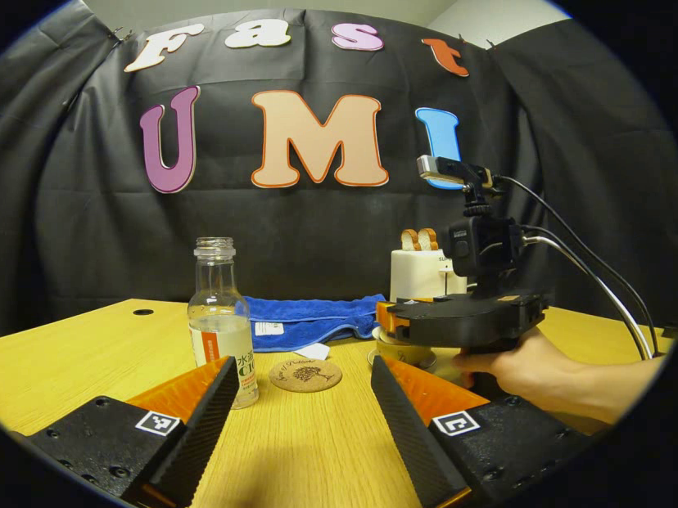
Prompt: Is the round brown cork coaster near (305, 375) or the orange label near (210, 345) the nearer one?
Response: The orange label

Prompt: From where the camera is, is the cream ceramic teacup near (398, 350) the more distant one compared to the surface at (237, 233)?
Response: No

Prompt: Range to the surface at (245, 149)?
Response: 606 millimetres

Prompt: Between the surface at (305, 232) and the cream ceramic teacup near (398, 350), what's the distance?
Response: 448 millimetres

Prompt: Report the depth value at the surface at (201, 101).
Response: 562 millimetres

Prompt: How far does the camera sit from the surface at (206, 177)?
Response: 604 millimetres

